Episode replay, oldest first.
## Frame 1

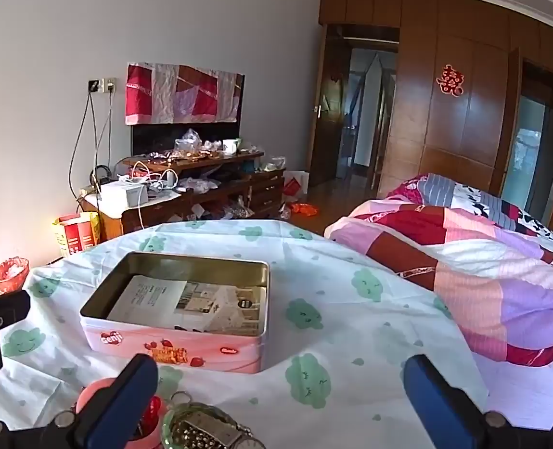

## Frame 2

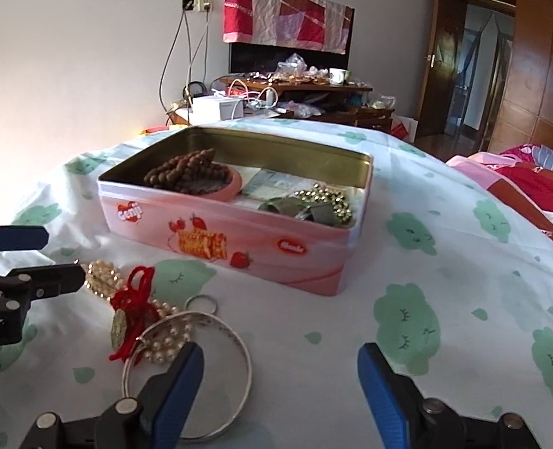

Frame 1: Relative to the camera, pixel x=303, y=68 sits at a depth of 2.82 meters.
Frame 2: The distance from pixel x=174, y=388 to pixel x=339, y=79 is 1.70 meters.
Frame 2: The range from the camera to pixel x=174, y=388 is 0.07 meters.
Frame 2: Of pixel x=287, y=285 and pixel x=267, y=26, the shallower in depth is pixel x=287, y=285.
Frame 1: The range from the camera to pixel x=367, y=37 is 3.08 meters.
